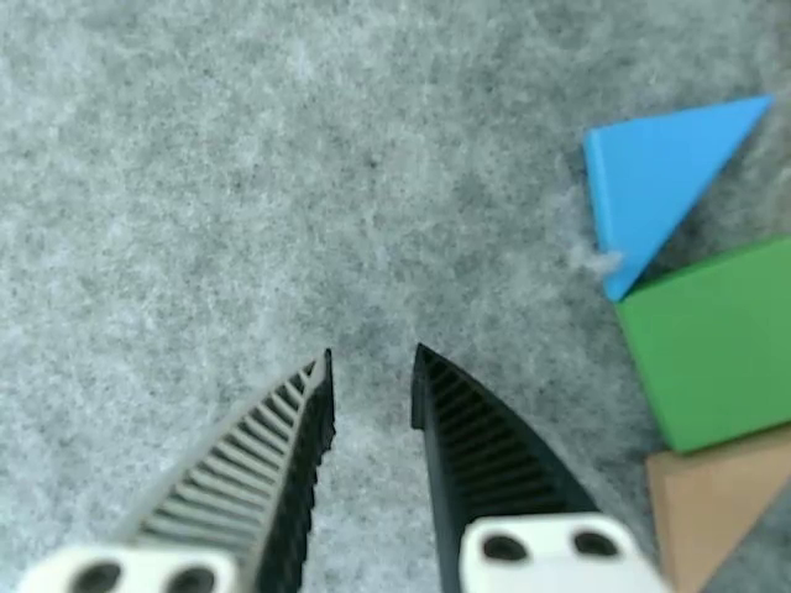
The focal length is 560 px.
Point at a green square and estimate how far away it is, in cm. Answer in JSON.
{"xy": [707, 330], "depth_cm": 11.2}
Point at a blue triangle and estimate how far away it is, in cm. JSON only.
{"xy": [651, 166], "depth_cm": 10.7}
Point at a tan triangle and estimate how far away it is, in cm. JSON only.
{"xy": [712, 493], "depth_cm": 11.6}
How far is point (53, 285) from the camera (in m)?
0.132
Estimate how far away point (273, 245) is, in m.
0.126
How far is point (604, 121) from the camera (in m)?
0.116
